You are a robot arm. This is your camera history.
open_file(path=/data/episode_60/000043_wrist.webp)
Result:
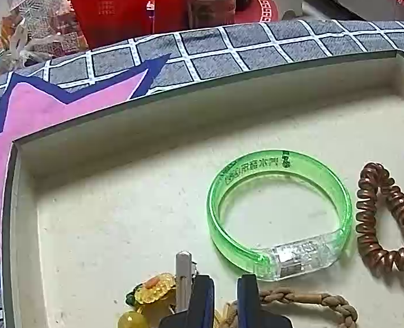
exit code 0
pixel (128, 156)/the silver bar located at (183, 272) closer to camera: The silver bar located at (183, 272)
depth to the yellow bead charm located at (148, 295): 148mm
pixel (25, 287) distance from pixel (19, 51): 600mm
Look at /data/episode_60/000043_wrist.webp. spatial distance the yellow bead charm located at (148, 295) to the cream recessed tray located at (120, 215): 60mm
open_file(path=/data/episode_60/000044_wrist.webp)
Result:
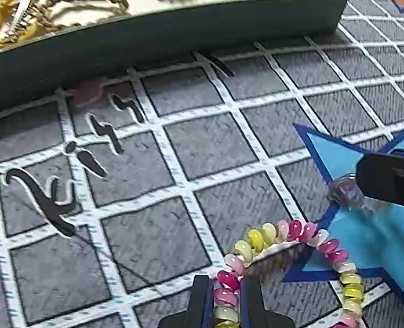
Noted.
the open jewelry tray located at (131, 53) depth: 193mm
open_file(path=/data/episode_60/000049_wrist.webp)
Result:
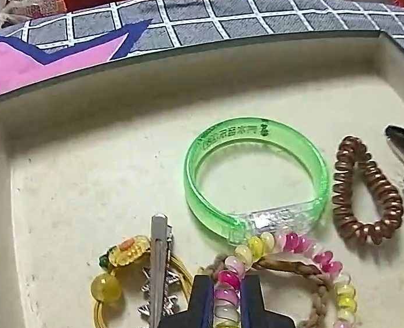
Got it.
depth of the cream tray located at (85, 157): 199mm
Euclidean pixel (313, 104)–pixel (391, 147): 60mm
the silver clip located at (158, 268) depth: 148mm
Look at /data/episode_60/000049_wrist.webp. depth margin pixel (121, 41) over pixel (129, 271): 129mm
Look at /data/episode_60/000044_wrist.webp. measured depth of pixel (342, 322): 130mm
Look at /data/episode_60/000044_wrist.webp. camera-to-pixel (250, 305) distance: 95mm
